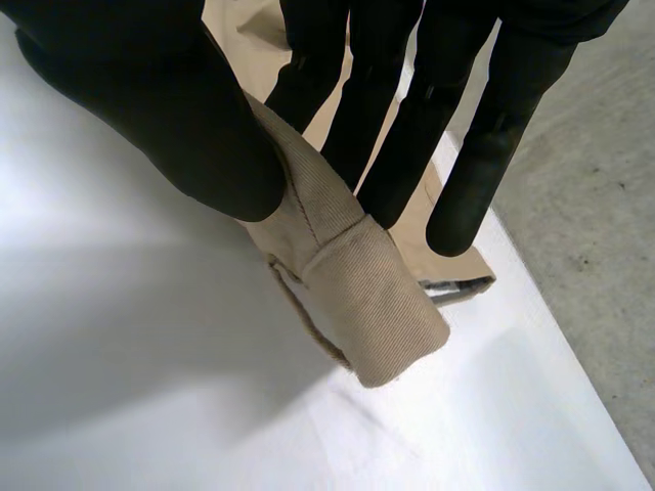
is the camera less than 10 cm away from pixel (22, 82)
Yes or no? no
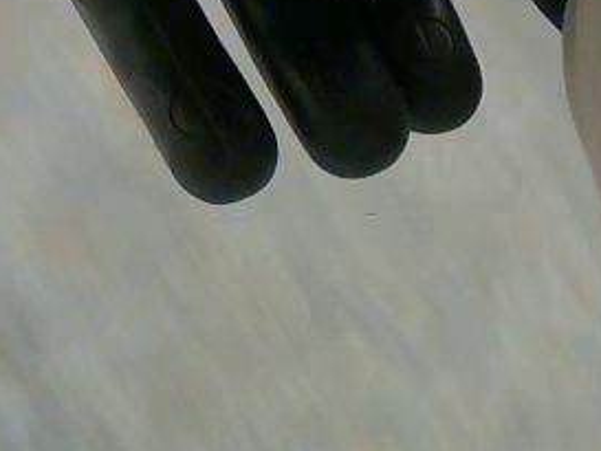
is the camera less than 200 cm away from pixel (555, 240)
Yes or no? yes
